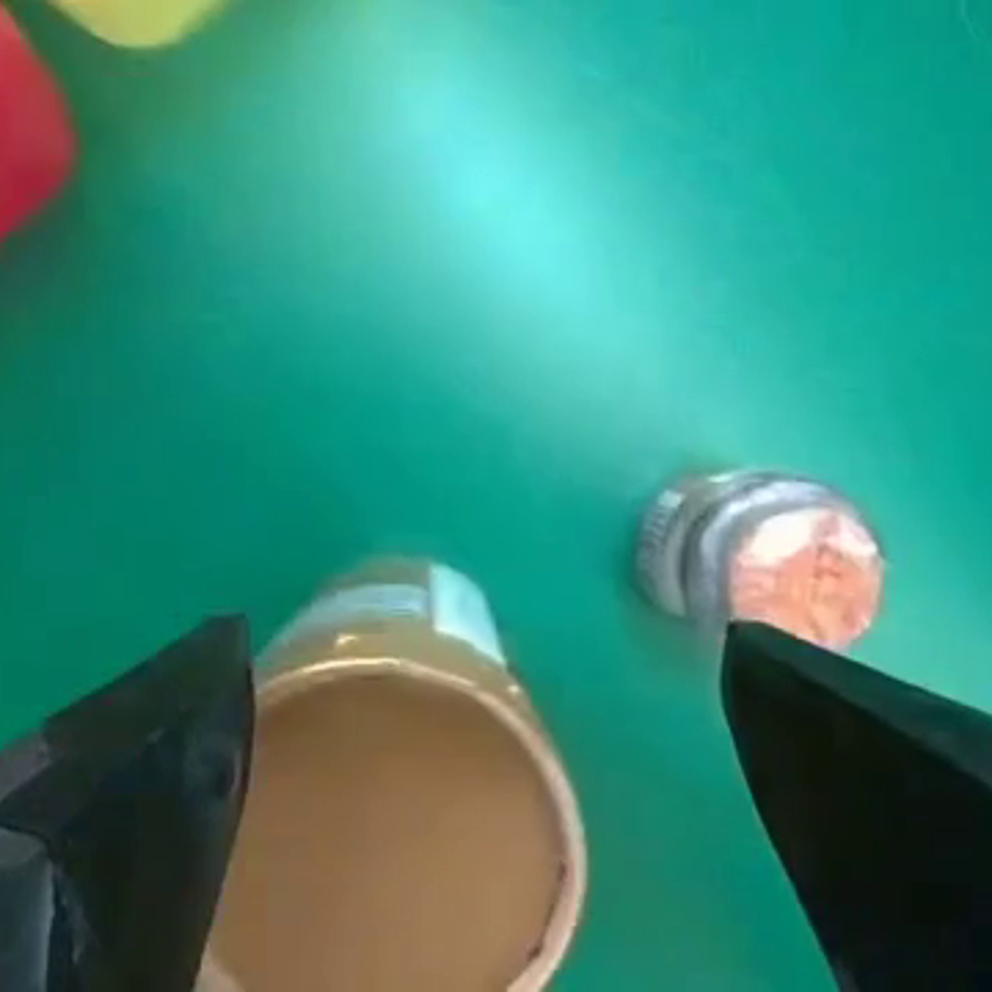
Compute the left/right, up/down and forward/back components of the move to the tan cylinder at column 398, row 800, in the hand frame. 1.2cm left, 2.0cm down and 0.2cm back
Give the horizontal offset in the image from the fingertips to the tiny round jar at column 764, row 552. 5.6cm right
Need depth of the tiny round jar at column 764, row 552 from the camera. approx. 16.8cm
